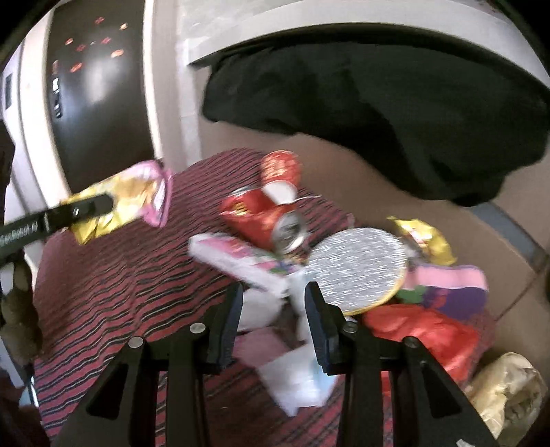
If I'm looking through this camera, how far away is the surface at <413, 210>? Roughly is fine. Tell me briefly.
Close to 0.23 m.
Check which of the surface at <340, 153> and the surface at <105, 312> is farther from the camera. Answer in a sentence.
The surface at <340, 153> lies farther out.
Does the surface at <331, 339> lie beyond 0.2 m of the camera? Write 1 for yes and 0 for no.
0
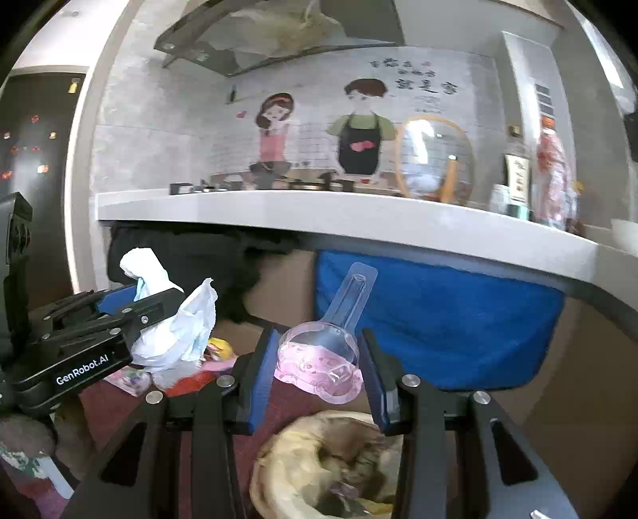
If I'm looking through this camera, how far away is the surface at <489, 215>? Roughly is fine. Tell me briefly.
Close to 0.22 m.
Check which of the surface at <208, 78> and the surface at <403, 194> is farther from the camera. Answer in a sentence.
The surface at <208, 78> lies farther out.
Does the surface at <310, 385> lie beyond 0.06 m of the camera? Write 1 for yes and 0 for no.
1
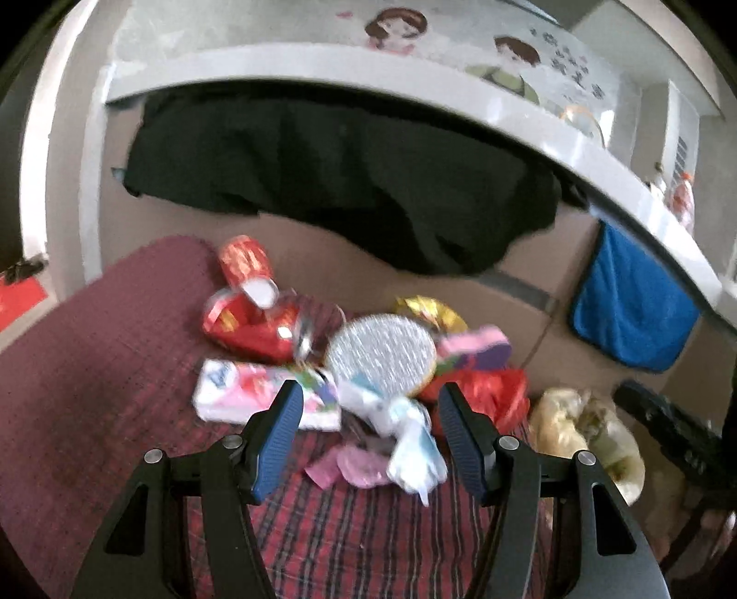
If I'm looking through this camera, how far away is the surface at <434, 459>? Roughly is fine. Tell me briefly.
Close to 0.17 m.
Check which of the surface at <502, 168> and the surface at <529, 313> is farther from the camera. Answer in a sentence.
The surface at <529, 313> lies farther out.
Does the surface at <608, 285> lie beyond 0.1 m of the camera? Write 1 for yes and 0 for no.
1
